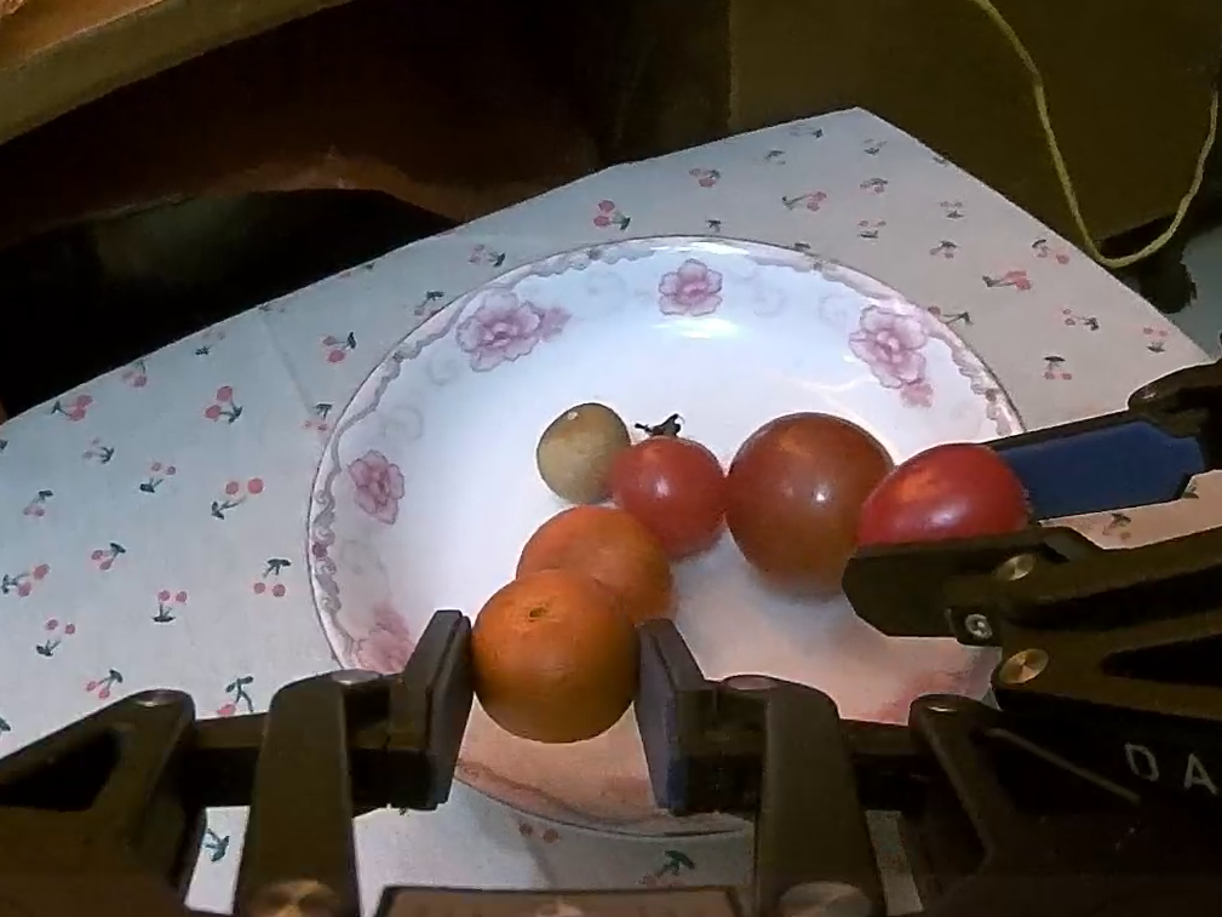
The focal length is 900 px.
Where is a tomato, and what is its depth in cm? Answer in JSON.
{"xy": [957, 491], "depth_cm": 15.6}
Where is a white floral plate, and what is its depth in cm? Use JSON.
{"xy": [431, 496], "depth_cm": 24.6}
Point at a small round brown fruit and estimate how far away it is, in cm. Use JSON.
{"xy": [580, 446], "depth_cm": 23.2}
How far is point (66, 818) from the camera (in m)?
0.06
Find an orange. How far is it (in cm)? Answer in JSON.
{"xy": [552, 648], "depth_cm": 14.1}
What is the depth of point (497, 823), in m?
0.19
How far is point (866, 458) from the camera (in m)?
0.20
